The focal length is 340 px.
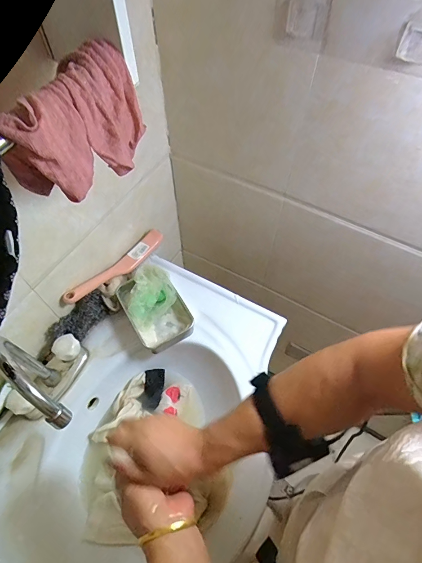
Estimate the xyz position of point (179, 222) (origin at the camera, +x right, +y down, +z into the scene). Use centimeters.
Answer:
(-7.5, -14.0, 82.6)

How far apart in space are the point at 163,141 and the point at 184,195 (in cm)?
13.5

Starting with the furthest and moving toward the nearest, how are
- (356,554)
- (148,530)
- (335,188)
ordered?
(335,188), (148,530), (356,554)

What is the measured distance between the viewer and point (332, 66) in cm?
40.5

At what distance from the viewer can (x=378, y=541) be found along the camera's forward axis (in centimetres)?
20.3

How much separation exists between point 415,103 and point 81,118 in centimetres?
36.0

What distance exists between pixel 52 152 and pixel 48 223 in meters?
0.205

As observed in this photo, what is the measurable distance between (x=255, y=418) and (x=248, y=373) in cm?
22.6

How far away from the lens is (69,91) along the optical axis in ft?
0.969

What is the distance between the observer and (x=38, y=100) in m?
0.277

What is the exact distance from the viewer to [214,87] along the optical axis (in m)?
0.498

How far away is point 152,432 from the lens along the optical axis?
0.374 meters

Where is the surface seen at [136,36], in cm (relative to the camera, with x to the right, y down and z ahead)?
(-10.2, -33.4, 47.7)

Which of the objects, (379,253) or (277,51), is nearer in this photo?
(277,51)

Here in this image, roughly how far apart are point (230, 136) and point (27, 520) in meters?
0.643

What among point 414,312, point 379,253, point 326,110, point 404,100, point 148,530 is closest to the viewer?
point 148,530

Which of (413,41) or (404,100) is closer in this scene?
(413,41)

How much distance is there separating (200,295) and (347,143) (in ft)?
1.157

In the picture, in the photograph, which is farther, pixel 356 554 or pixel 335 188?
pixel 335 188

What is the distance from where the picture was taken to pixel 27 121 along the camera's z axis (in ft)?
0.879

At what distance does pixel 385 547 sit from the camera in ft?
0.646

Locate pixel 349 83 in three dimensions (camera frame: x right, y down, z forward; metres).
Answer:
(0.162, -0.231, 0.411)

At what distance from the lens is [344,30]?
36.5 centimetres
